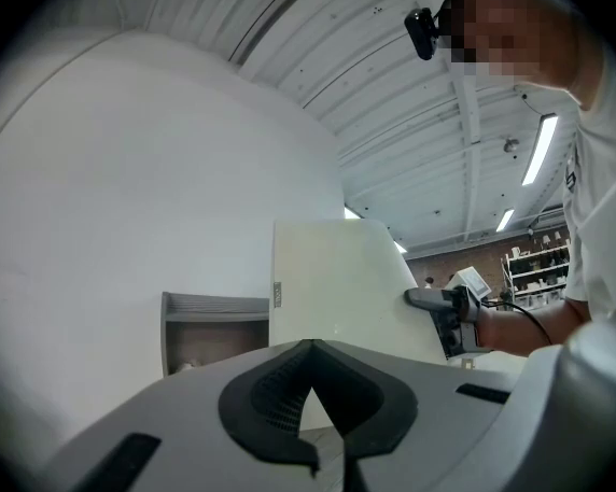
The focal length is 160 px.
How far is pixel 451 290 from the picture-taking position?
0.22 meters

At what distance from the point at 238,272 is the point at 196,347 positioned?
0.28 meters

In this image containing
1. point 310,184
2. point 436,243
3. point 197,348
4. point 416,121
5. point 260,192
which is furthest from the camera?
point 436,243

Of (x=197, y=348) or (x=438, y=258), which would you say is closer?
(x=197, y=348)

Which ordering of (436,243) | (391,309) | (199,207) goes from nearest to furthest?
1. (391,309)
2. (199,207)
3. (436,243)

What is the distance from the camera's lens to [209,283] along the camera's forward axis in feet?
1.56

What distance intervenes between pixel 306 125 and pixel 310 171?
1.814 feet

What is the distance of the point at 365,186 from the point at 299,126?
157.4 centimetres

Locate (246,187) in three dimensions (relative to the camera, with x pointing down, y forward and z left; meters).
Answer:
(-0.256, 0.668, 0.269)

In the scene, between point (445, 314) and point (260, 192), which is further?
point (260, 192)

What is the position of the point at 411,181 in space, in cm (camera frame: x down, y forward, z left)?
(-101.5, 217.9, -158.9)

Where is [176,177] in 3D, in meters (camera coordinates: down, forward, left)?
(-0.253, 0.468, 0.468)

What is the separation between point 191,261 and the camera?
0.45 m

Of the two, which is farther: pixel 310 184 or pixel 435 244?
pixel 435 244

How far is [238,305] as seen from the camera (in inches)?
20.45

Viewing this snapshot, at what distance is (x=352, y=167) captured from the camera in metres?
2.02

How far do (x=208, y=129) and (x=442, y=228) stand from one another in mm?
5026

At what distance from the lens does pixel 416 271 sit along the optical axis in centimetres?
492.4

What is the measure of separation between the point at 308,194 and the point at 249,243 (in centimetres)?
51.7

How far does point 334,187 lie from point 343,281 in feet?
3.73

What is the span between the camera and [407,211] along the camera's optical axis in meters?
3.00

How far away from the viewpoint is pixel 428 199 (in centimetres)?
256.9

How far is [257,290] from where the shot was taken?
59.1cm
